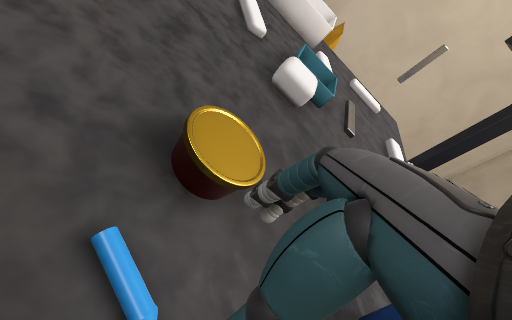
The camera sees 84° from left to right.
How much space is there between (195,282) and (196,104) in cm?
23.7

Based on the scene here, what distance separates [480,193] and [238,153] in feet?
12.448

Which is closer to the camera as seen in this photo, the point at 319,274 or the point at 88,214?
the point at 319,274

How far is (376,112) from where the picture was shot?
104.8 cm

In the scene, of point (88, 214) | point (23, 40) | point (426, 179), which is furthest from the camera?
point (23, 40)

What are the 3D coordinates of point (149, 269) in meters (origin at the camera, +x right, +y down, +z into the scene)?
(-0.090, 0.093, 0.242)

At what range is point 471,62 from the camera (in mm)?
2889

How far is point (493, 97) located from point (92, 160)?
12.691ft

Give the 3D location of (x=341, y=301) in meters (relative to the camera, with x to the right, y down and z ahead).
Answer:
(0.023, 0.037, 0.075)

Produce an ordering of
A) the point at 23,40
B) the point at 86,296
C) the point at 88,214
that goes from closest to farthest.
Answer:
the point at 86,296
the point at 88,214
the point at 23,40

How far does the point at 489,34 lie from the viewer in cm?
272.6

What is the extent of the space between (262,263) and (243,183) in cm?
10.3

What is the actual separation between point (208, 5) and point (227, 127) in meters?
0.406

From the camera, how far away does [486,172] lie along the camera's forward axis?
328.0 centimetres

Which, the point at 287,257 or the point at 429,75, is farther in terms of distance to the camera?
the point at 429,75

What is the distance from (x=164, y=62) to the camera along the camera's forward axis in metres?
0.404

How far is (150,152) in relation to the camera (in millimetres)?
306

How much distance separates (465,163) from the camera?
3472 millimetres

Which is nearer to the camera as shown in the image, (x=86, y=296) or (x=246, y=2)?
(x=86, y=296)

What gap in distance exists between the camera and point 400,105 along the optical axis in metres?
3.308

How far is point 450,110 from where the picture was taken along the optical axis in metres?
3.191

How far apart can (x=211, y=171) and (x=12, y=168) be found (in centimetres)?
15.2

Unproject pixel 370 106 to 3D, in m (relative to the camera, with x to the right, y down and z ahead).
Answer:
(0.417, -0.195, 1.041)
